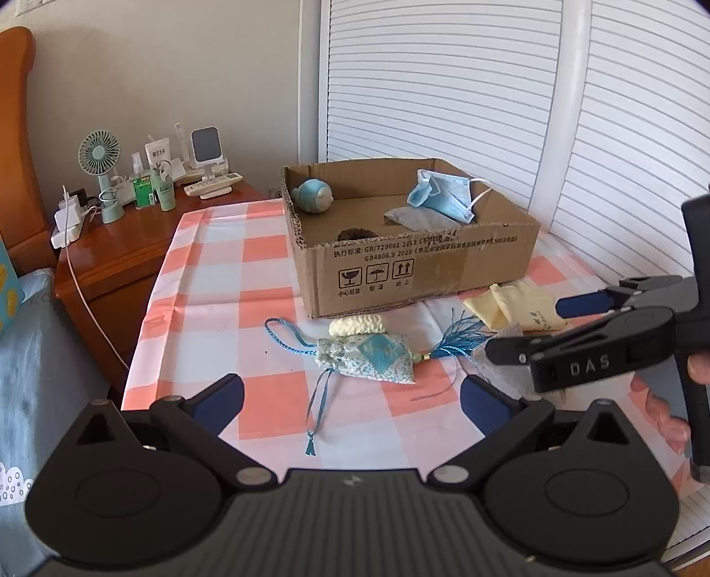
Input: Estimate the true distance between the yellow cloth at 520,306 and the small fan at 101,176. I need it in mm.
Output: Straight line: 815 millimetres.
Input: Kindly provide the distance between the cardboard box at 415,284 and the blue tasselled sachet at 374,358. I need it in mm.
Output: It comes to 95 millimetres.
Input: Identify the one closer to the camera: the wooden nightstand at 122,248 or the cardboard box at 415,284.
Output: The cardboard box, by the look of it.
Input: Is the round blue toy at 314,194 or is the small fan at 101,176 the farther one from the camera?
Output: The small fan is deeper.
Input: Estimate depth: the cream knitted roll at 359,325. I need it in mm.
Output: Looks like 262 millimetres.
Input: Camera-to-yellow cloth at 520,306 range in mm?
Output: Around 320 millimetres.
